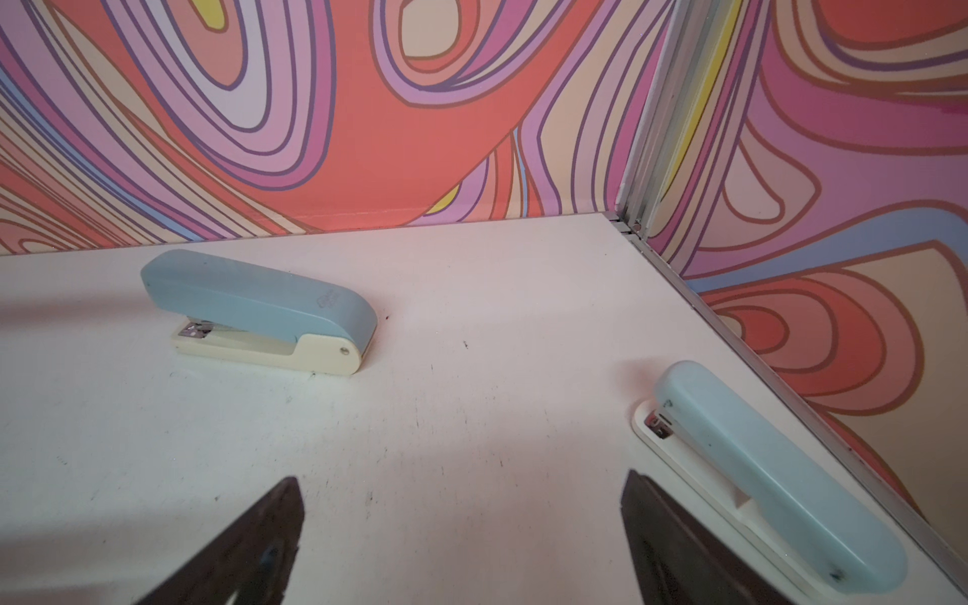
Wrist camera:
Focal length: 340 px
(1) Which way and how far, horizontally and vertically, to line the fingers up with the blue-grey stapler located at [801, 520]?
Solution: 14.4 centimetres right and 5.7 centimetres down
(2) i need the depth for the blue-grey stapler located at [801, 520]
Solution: 14.7 centimetres
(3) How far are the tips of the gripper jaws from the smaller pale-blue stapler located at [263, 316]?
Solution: 18.8 centimetres
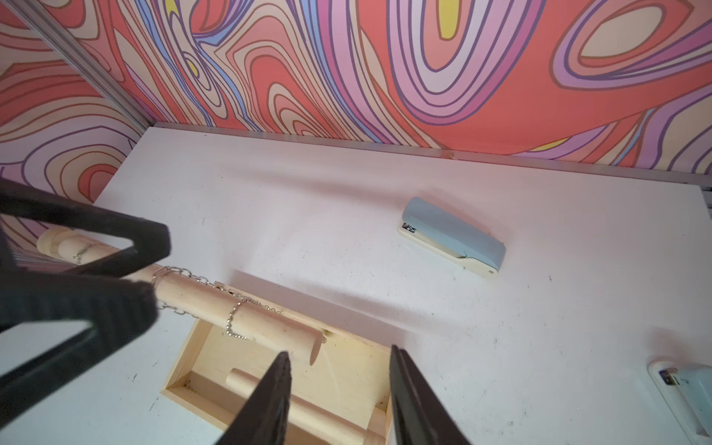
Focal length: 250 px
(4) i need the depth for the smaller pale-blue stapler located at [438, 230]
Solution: 34.9 centimetres
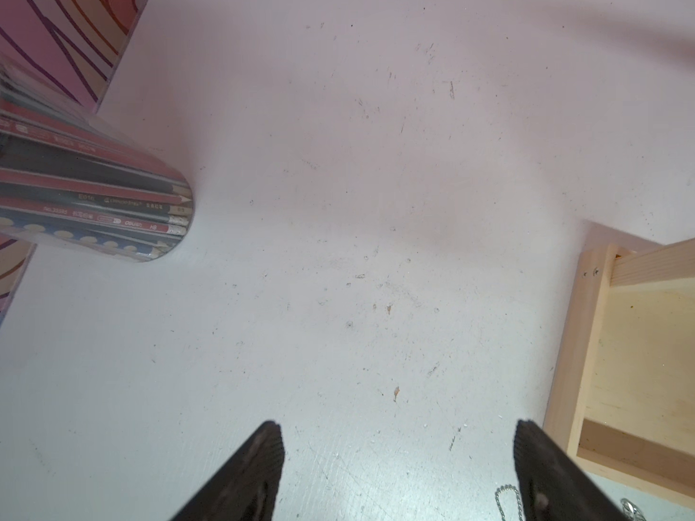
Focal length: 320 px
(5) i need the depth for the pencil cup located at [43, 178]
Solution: 16.7 centimetres
